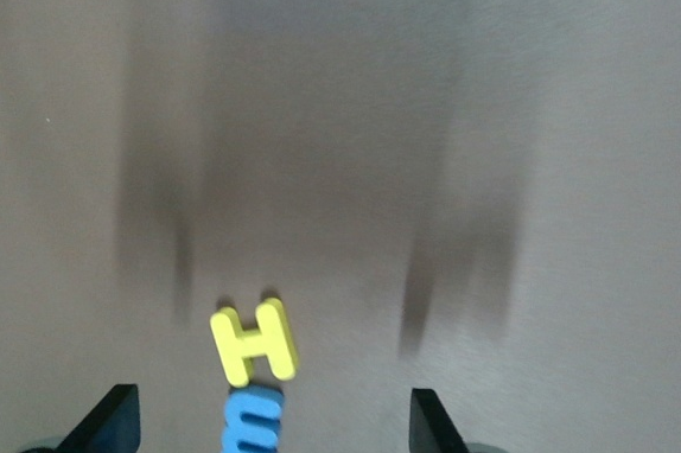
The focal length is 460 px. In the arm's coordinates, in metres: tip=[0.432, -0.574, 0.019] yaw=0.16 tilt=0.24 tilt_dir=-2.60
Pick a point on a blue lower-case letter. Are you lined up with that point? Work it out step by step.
Blue lower-case letter: pixel (252, 407)
Where the gripper would land: (291, 381)
Error right in the image ≈ -0.017 m
Error up in the image ≈ -0.012 m
Image right, in the arm's axes = (cos(yaw), sin(yaw)) = (cos(0.16), sin(0.16)) = (0.987, 0.159)
Image up, in the arm's axes = (-sin(yaw), cos(yaw)) = (-0.159, 0.987)
Move = error right * image right + error up * image up = -0.017 * (0.987, 0.159) + (-0.012) * (-0.159, 0.987) = (-0.015, -0.015) m
Target = tip + move = (0.432, -0.574) + (-0.015, -0.015) = (0.417, -0.589) m
Length of the move = sqrt((-0.015)^2 + (-0.015)^2) = 0.021 m
Lined up (within 0.02 m)? 0.021 >= 0.02, so no
